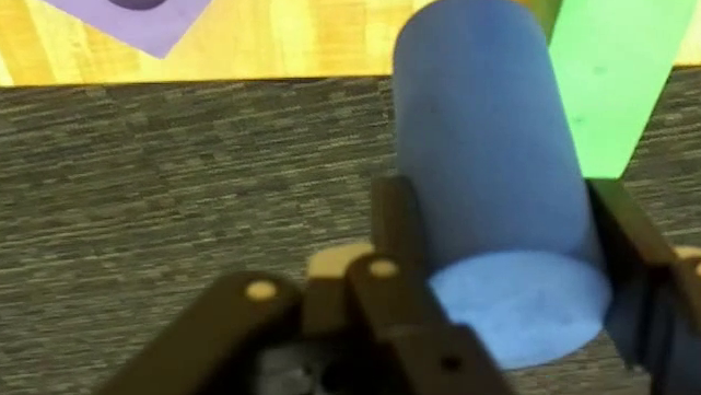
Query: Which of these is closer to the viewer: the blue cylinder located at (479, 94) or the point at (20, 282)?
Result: blue cylinder located at (479, 94)
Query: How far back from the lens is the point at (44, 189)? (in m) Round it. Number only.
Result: 2.4
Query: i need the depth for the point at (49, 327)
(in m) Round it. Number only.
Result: 3.0
